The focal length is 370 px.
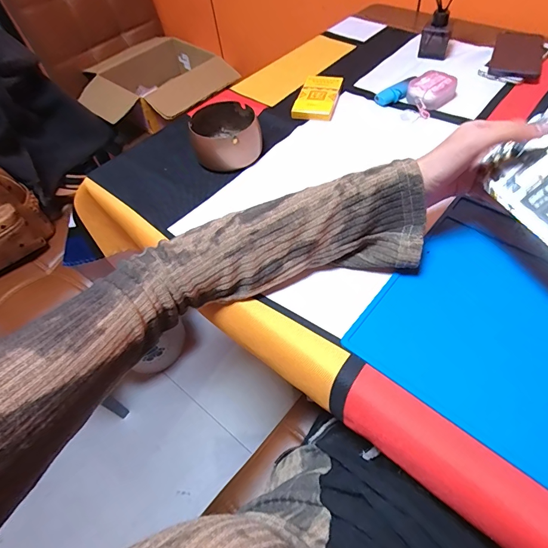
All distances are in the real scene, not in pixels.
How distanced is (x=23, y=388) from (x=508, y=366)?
349 mm

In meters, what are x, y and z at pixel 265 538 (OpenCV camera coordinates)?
(-0.005, 0.169, 0.244)

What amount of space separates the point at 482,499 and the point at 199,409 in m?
0.881

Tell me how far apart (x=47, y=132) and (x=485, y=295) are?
985mm

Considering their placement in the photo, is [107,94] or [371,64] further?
[107,94]

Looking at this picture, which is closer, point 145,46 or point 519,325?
point 519,325

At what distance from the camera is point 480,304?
33.2 centimetres

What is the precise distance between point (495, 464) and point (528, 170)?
227 millimetres

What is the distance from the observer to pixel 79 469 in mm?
992

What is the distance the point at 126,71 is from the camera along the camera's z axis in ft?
3.692

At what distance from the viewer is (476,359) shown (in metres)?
0.316

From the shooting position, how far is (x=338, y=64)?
607 mm

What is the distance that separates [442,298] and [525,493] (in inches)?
6.12

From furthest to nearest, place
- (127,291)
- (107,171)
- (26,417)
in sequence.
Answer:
(107,171)
(127,291)
(26,417)

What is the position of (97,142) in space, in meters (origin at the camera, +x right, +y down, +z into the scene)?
(-0.479, -0.357, 1.018)

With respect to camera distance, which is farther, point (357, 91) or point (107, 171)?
point (357, 91)

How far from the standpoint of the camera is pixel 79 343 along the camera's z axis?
24.9 centimetres

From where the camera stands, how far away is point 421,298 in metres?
0.340

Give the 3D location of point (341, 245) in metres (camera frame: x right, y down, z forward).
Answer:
(0.063, -0.027, 0.342)

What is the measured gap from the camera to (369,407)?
0.954ft

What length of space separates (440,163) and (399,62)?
0.392 metres

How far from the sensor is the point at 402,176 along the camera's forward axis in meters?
0.307

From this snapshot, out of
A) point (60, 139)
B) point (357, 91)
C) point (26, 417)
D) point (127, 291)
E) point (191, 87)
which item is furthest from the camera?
point (191, 87)
